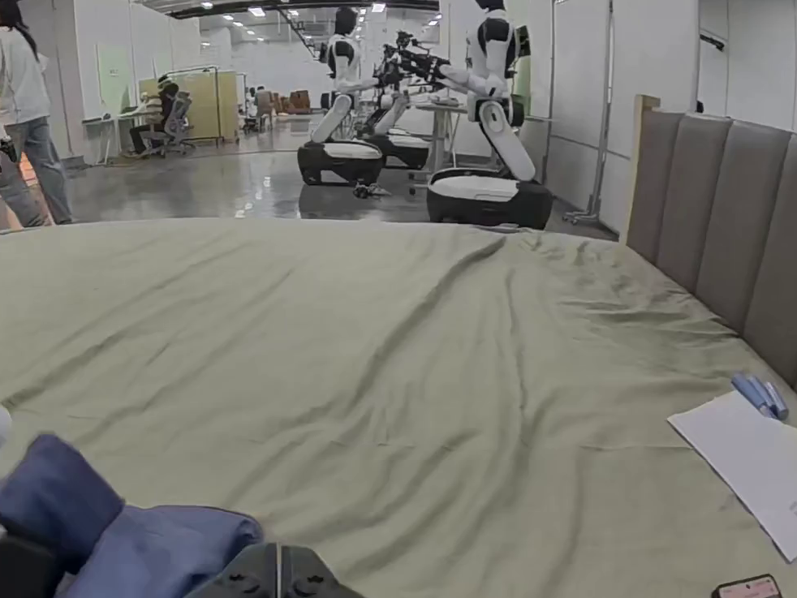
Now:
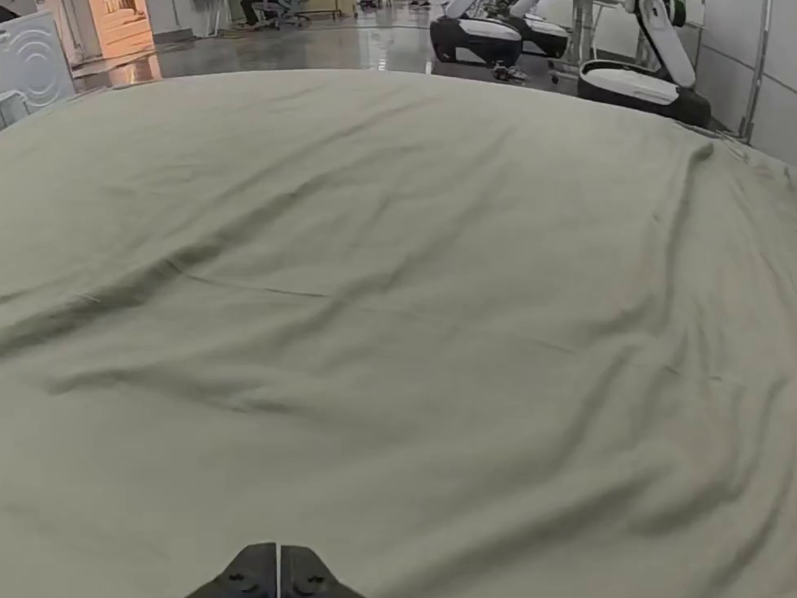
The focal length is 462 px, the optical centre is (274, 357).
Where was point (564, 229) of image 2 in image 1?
[296, 352]
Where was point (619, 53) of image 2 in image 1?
[477, 155]
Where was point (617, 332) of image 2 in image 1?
[304, 424]
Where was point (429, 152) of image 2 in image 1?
[216, 299]
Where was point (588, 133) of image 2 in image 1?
[368, 259]
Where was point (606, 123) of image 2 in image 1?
[396, 244]
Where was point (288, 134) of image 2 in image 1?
[116, 290]
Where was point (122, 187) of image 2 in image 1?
out of view
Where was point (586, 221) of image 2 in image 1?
[319, 342]
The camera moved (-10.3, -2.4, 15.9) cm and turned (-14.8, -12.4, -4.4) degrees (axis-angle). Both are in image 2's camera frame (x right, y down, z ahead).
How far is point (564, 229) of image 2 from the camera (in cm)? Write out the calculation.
Match in image 1: (296, 352)
Lens distortion: too large to triangulate
Estimated depth ≈ 33.2 cm
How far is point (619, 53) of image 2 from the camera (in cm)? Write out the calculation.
Match in image 1: (477, 155)
Lens distortion: too large to triangulate
Estimated depth ≈ 338.4 cm
